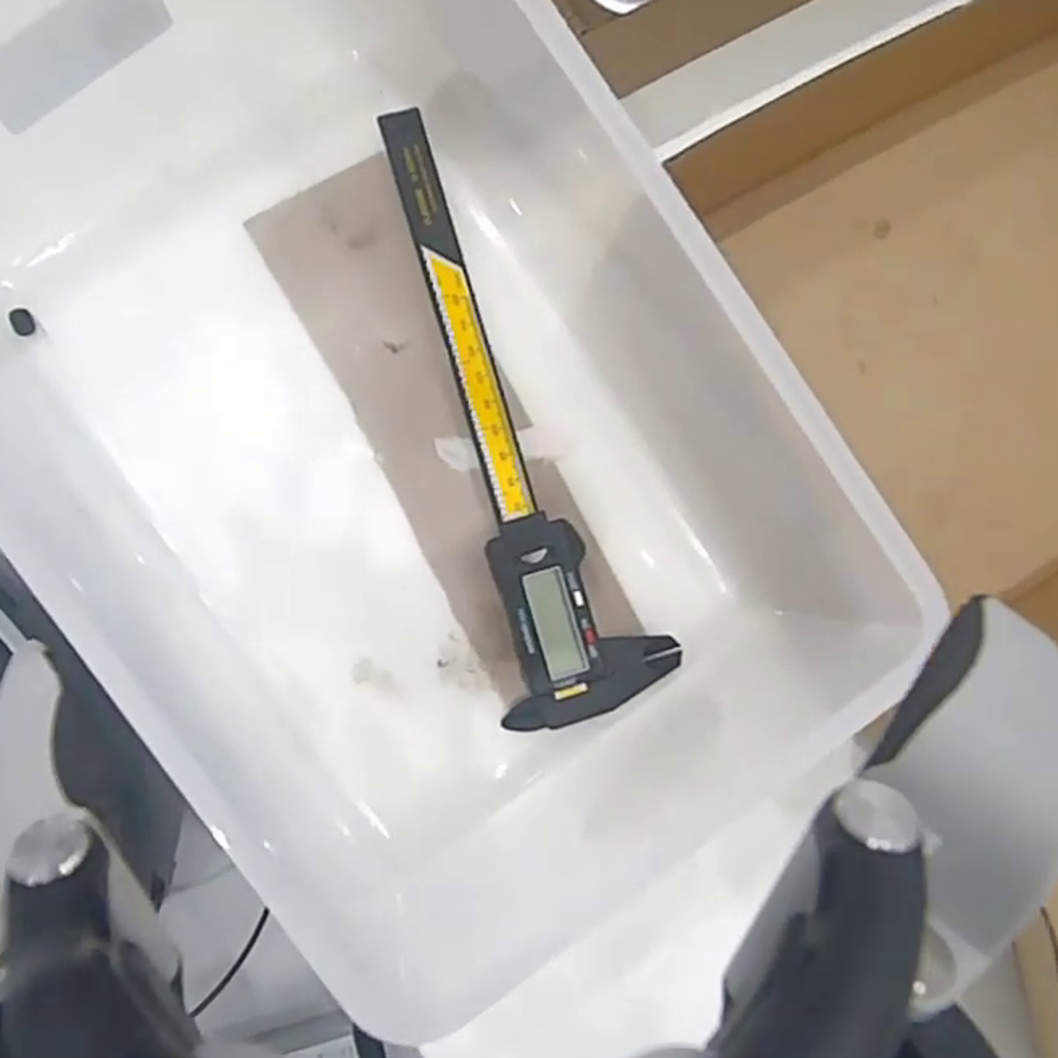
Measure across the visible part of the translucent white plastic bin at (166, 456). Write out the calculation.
Physical size ≈ 19.4 cm
Opposite edges: (54, 612), (667, 182)
Size in pixels = √((667 - 54)² + (612 - 182)²) = 749 px
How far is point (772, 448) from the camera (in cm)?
22.8
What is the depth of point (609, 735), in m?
0.303
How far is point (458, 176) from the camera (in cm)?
28.8
